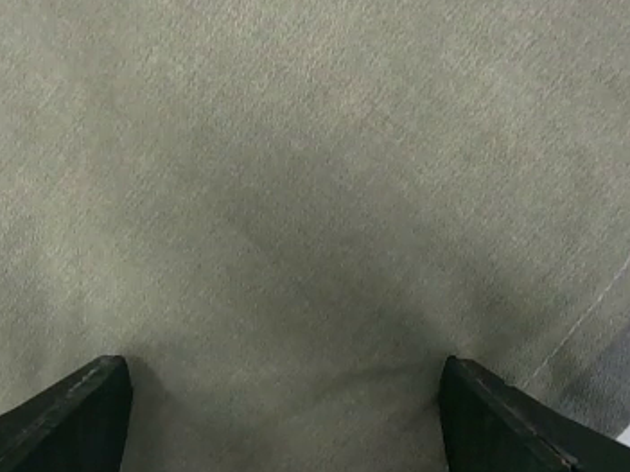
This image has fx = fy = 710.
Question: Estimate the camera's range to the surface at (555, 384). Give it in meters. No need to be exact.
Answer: Around 0.15 meters.

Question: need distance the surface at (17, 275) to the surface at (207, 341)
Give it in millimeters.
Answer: Around 42 millimeters.

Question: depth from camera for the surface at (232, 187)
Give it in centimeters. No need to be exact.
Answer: Around 14 centimeters.

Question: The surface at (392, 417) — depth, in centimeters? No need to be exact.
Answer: Around 15 centimeters.

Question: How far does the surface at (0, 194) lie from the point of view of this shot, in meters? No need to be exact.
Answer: Around 0.14 meters.

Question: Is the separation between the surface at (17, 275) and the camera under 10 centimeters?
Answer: No.

